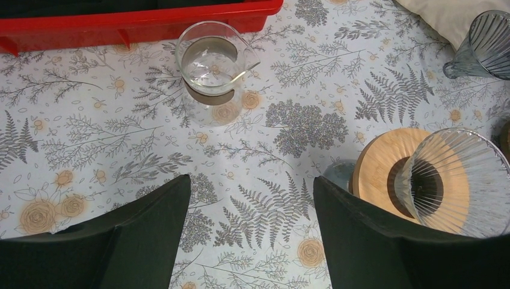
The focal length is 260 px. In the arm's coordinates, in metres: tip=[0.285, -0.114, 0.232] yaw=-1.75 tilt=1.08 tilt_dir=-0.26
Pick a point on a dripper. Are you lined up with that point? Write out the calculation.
Dripper: at (466, 183)
Where the gripper would land if it went straight down: (233, 191)
Error right in the image ≈ 0.228 m
Error up in the image ≈ 0.004 m
Image right, in the arm's axes = (cos(yaw), sin(yaw)) = (cos(-1.75), sin(-1.75)) = (-0.178, -0.984)
Image up, in the arm's axes = (-sin(yaw), cos(yaw)) = (0.984, -0.178)
Move = error right × image right + error up × image up = 0.228 × (-0.178, -0.984) + 0.004 × (0.984, -0.178) = (-0.037, -0.225) m
Target = tip + move = (0.285, -0.114) + (-0.037, -0.225) = (0.248, -0.339) m
Distance to move = √((-0.037)² + (-0.225)²) = 0.228 m
Lined up (within 0.02 m)? 0.228 ≥ 0.02, so no
